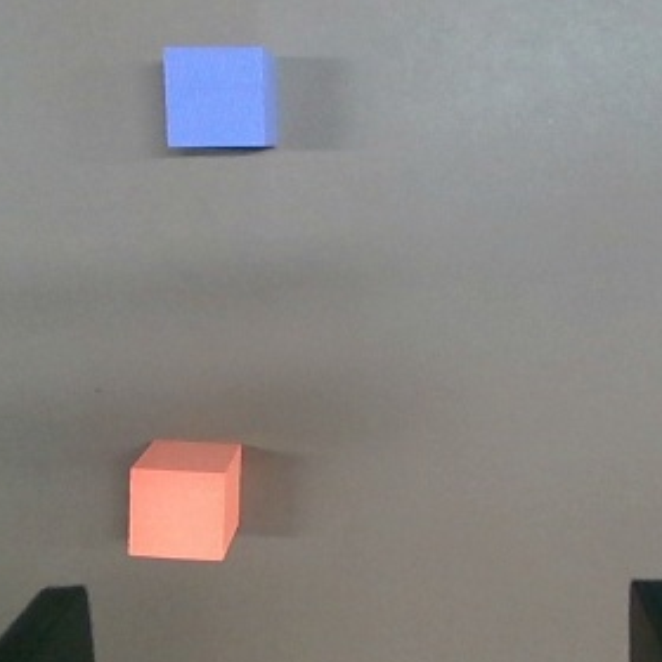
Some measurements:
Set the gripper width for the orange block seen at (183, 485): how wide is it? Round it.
0.07 m
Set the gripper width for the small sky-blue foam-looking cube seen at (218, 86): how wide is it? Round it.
0.07 m
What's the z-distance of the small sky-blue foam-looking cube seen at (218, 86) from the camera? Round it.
0.55 m
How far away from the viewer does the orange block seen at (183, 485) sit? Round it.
0.59 m
